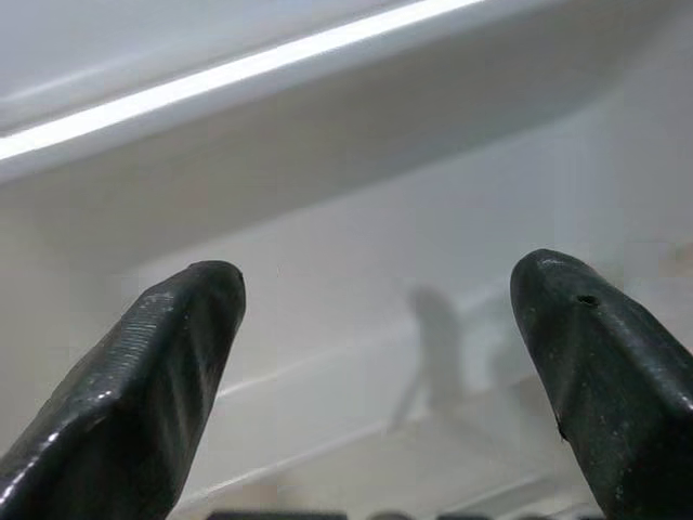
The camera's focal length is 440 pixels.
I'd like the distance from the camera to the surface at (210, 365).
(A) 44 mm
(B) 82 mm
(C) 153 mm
(B)
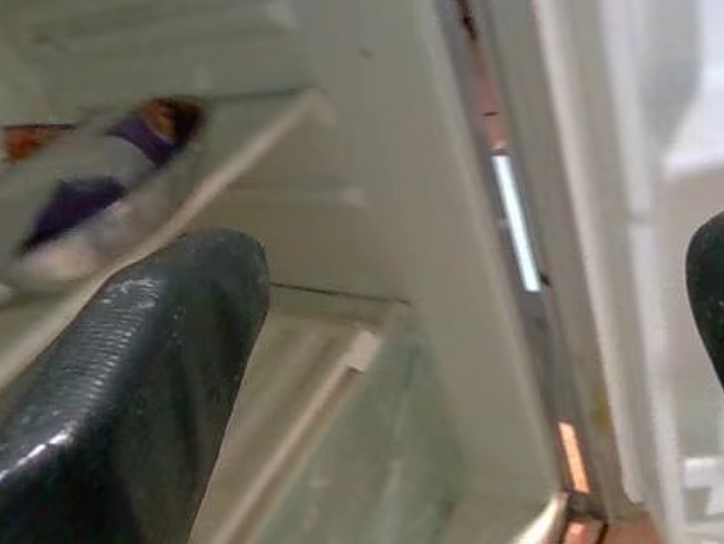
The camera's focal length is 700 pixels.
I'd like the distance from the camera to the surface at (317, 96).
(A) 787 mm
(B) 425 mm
(B)
